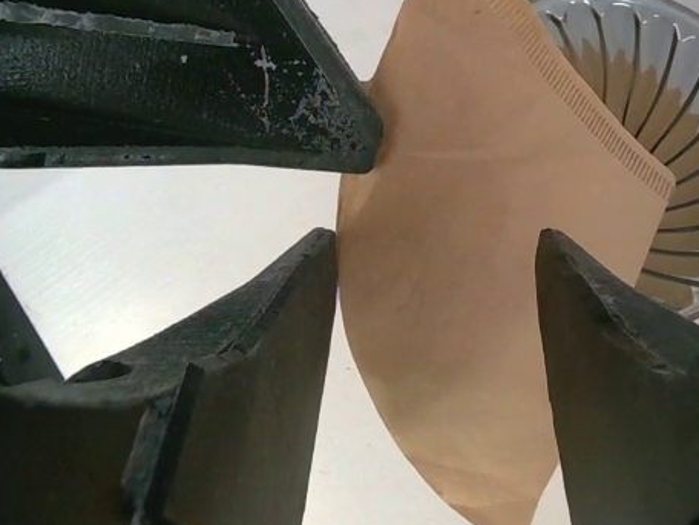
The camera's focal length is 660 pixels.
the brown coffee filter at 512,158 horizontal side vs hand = right
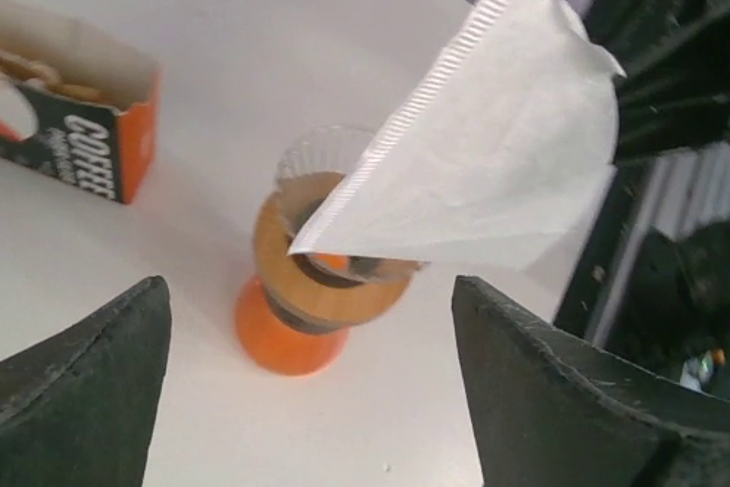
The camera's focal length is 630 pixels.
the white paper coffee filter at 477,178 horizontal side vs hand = right
